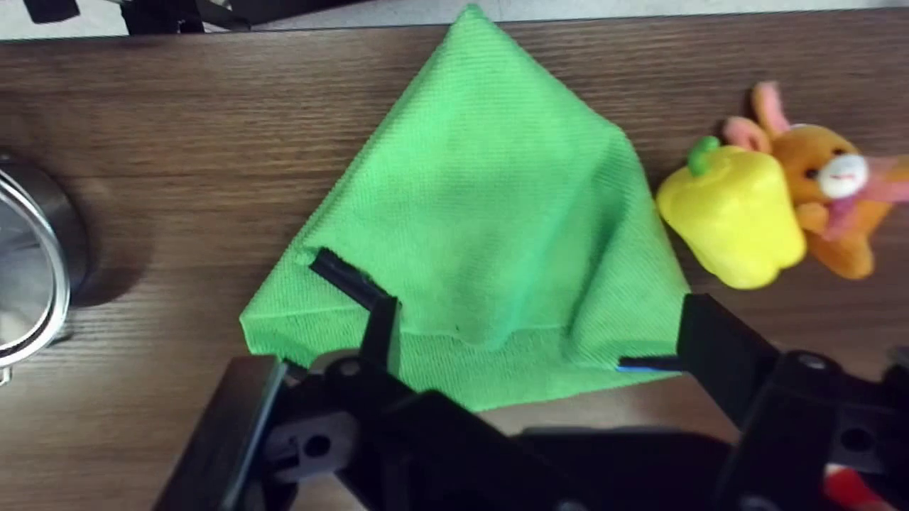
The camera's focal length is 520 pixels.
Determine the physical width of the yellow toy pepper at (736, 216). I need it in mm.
Approx. 66 mm.
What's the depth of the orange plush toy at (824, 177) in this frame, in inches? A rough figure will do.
Approx. 9 in.
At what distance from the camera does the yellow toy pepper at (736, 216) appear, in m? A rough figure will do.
Approx. 0.22 m.
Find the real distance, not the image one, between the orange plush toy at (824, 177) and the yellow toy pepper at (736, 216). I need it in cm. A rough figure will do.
Approx. 4 cm.
